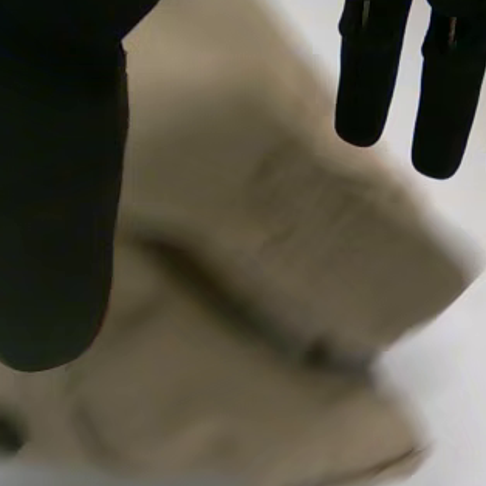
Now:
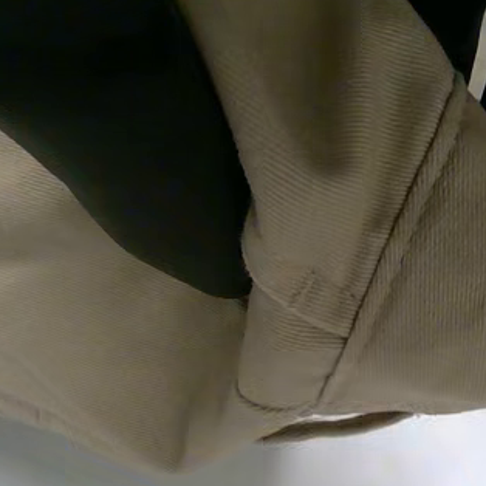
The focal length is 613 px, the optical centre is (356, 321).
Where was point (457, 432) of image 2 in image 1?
out of view
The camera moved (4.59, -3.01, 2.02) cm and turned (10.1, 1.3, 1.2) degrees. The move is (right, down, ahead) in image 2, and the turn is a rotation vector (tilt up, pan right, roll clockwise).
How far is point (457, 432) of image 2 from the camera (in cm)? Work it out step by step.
Match in image 1: out of view, so can't triangulate
Estimated depth ≈ 45.6 cm
